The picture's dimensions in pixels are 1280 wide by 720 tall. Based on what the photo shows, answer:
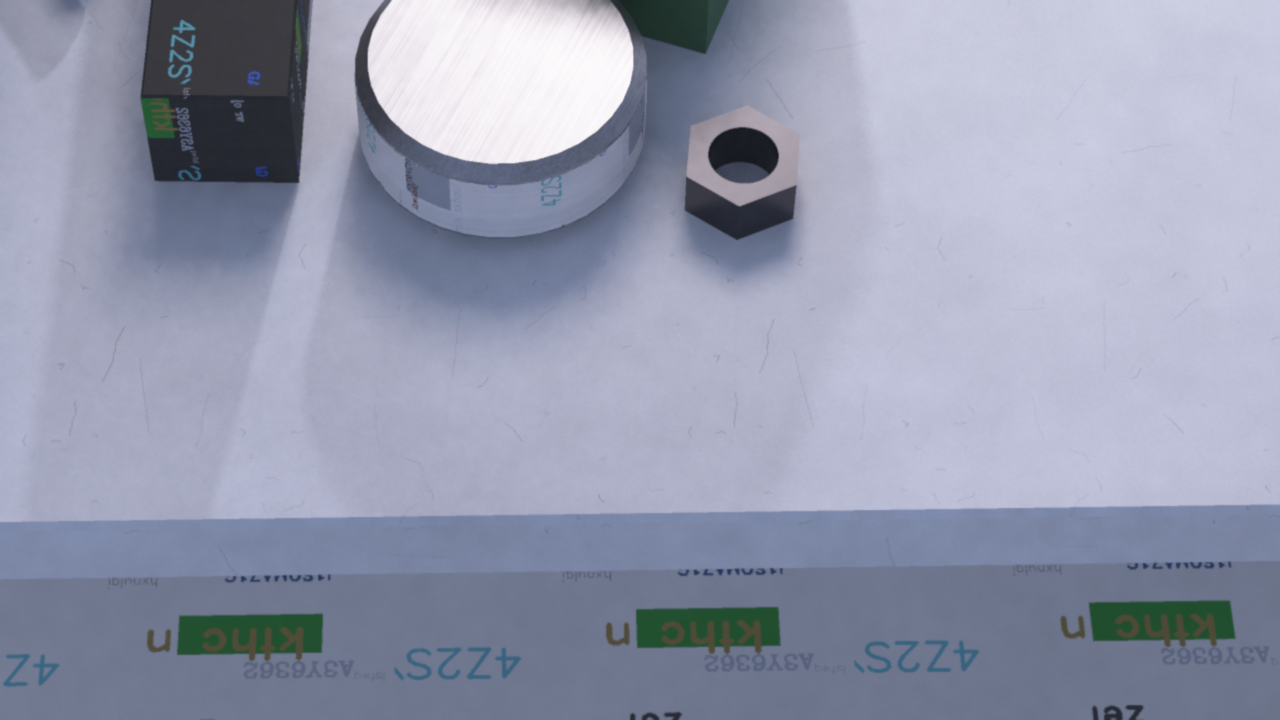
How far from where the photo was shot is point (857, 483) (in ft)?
2.995

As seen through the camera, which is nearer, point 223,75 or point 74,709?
point 223,75

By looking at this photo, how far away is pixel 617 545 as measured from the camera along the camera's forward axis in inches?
36.09

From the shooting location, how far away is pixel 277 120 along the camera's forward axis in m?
0.941

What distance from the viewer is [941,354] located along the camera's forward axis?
0.937 m

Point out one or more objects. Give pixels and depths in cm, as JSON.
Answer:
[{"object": "can", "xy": [501, 110], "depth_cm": 93.9}]

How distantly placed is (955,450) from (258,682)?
993 mm

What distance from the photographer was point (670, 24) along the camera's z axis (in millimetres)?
990

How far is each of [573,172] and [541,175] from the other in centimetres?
1.0

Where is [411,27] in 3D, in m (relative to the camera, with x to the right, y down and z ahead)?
(-0.067, -0.097, 0.955)

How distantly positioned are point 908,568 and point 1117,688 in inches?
5.46

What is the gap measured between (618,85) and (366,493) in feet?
0.460

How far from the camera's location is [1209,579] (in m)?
1.900

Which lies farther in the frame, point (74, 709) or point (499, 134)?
point (74, 709)

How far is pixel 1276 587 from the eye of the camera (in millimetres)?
1898

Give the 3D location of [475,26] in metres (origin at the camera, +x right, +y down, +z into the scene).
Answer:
(-0.048, -0.097, 0.956)

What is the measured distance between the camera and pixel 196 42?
94.3 cm
